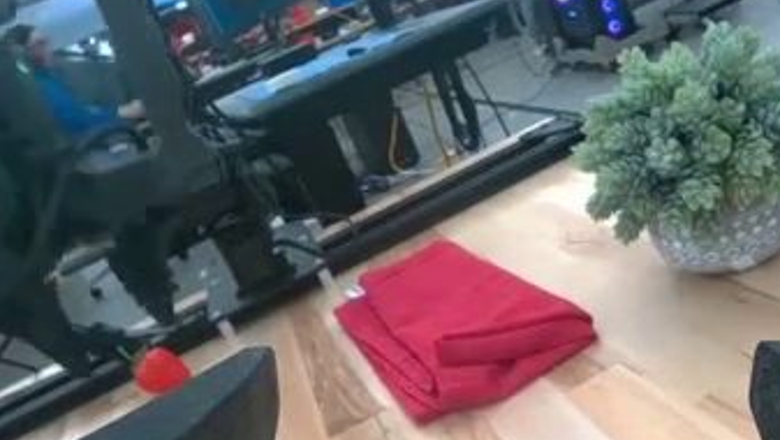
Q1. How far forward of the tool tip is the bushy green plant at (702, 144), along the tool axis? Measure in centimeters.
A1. 30.1 centimeters

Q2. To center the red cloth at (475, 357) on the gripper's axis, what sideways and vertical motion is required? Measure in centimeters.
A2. 0.8 centimeters right, 17.3 centimeters down

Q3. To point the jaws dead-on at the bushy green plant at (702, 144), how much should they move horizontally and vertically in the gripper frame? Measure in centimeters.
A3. 12.8 centimeters right, 3.7 centimeters down

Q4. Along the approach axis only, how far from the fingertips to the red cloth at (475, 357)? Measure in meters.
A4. 0.312 meters

